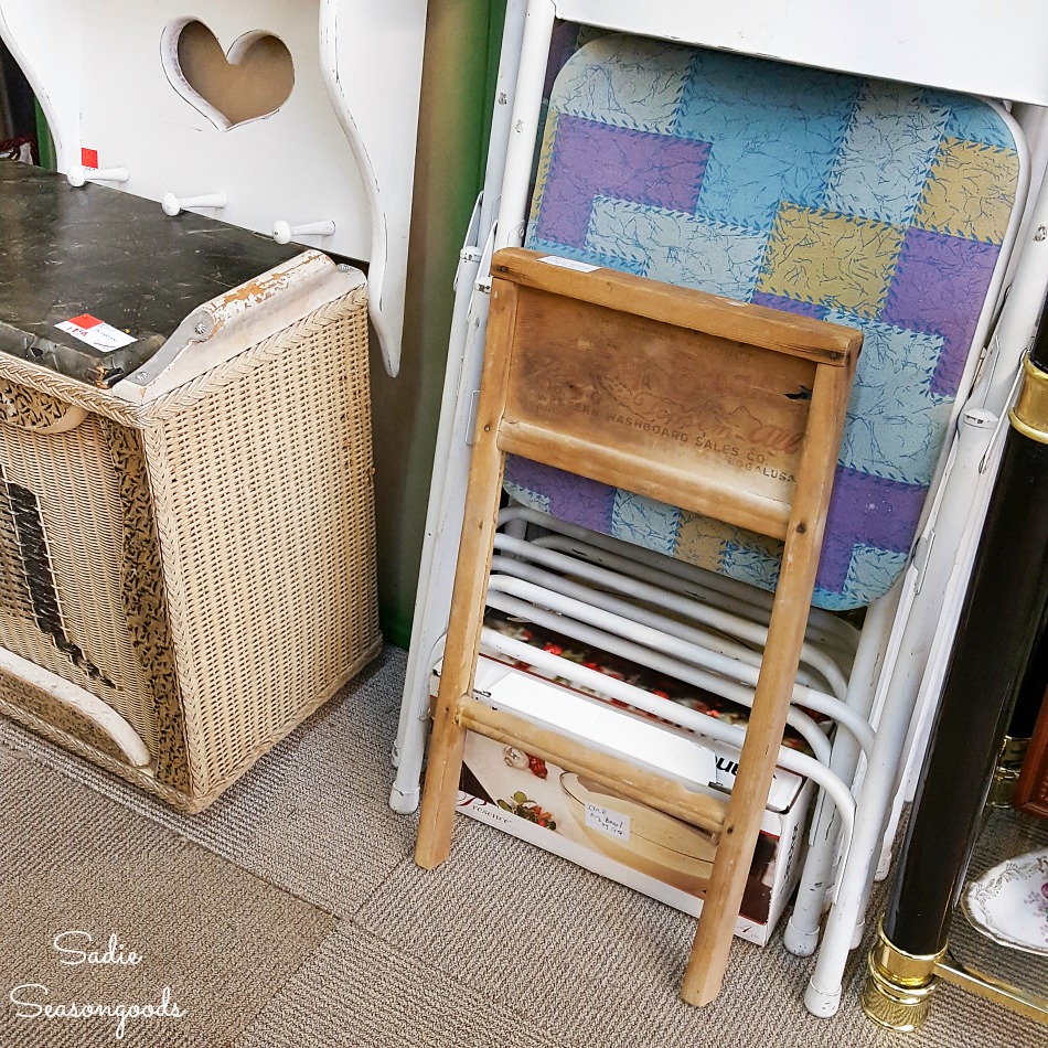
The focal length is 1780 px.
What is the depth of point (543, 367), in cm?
143.0
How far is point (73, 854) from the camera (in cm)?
160.5
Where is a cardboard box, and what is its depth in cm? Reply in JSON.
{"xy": [624, 820], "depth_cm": 156.6}
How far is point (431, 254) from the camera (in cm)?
167.9
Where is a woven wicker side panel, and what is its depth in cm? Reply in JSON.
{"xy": [268, 535], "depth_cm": 161.0}
